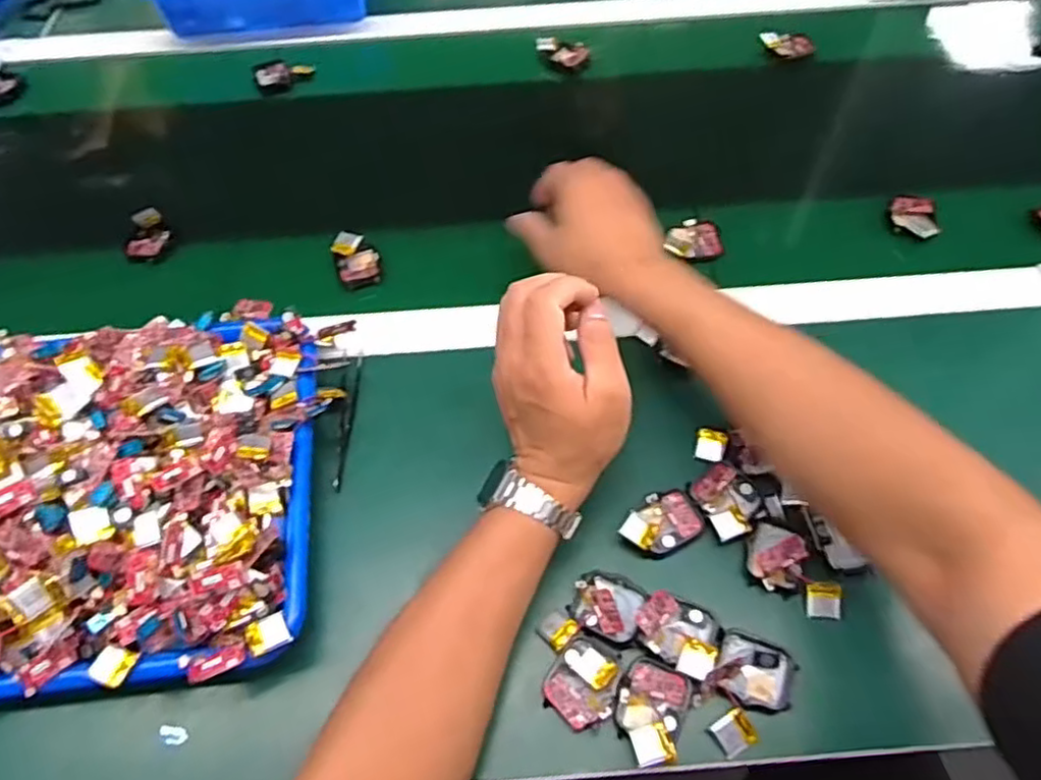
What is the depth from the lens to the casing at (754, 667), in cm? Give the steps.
Edge pixels: (717, 661), (792, 682)
True size across the line of sight ≈ 4.7 cm
Apparent size = √((792 − 717)² + (682 − 661)²) = 78 px
Focal length ≈ 680 px
Depth = focal length × true size / apparent size = 680 × 4.7 / 78 = 41.0 cm
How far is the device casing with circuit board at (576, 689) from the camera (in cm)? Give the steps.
Edge pixels: (580, 636), (580, 731)
True size across the line of sight ≈ 5.7 cm
Apparent size = 731 − 636 = 95 px
Depth = focal length × true size / apparent size = 680 × 5.7 / 95 = 40.8 cm
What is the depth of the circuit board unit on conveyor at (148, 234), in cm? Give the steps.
Edge pixels: (148, 206), (148, 262)
True size across the line of sight ≈ 4.9 cm
Apparent size = 262 − 206 = 56 px
Depth = focal length × true size / apparent size = 680 × 4.9 / 56 = 59.5 cm
